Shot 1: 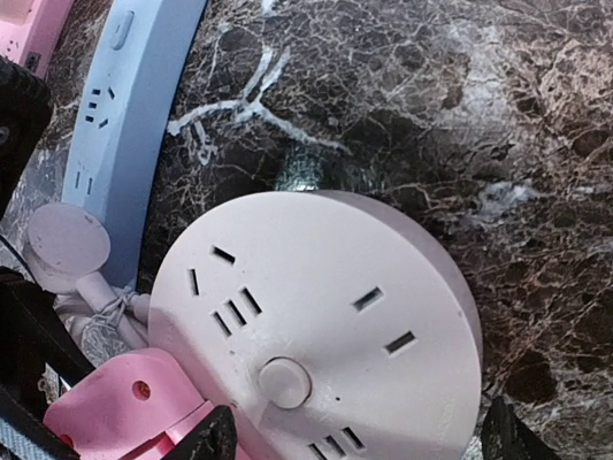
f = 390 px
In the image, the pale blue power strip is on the left.
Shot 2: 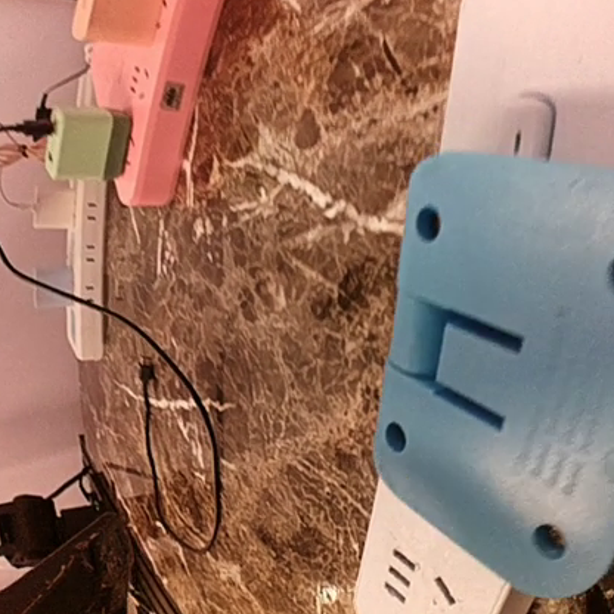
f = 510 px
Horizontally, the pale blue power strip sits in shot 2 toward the right.
